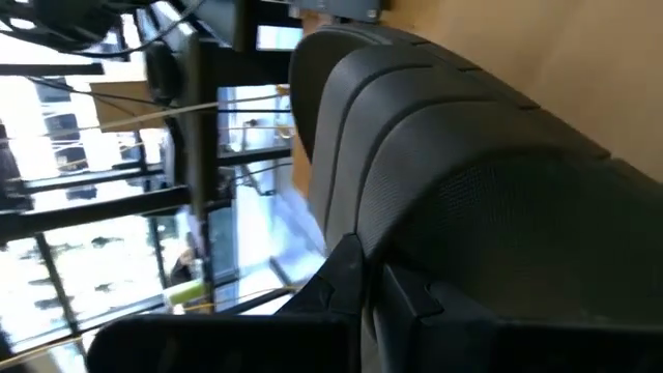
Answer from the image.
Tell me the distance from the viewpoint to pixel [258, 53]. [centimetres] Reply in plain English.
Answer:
The camera sees pixel [258, 53] at a depth of 69.1 centimetres.
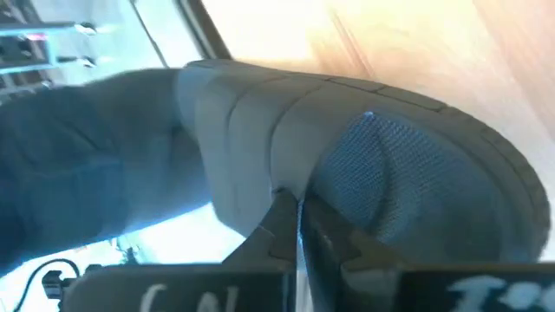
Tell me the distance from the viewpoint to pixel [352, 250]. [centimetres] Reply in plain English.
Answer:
The camera sees pixel [352, 250] at a depth of 6.1 centimetres.
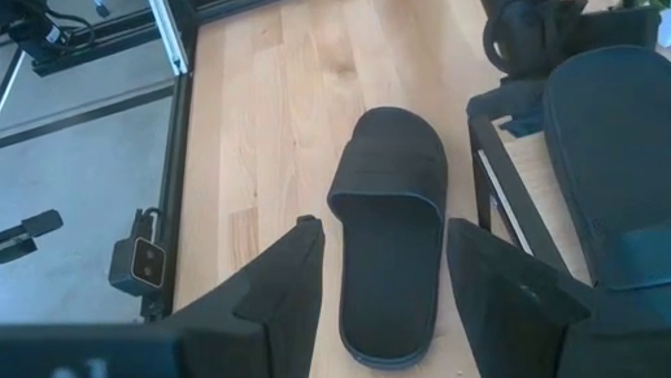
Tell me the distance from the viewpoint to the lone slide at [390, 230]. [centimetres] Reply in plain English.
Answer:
The camera sees the lone slide at [390, 230] at a depth of 38.4 centimetres.
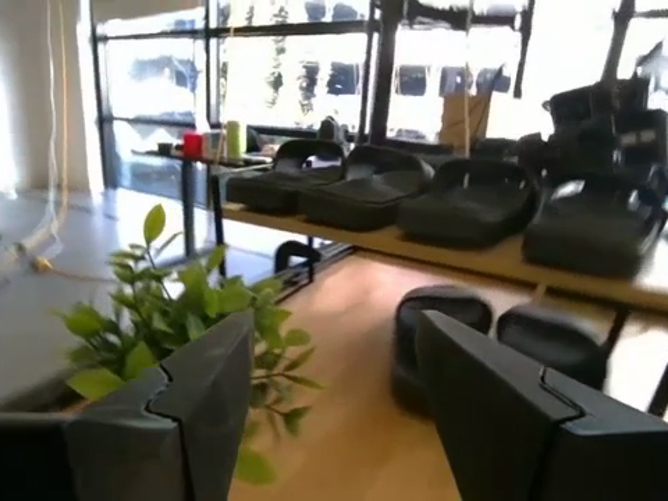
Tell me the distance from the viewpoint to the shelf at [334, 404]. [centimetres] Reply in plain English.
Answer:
The camera sees the shelf at [334, 404] at a depth of 39.4 centimetres.
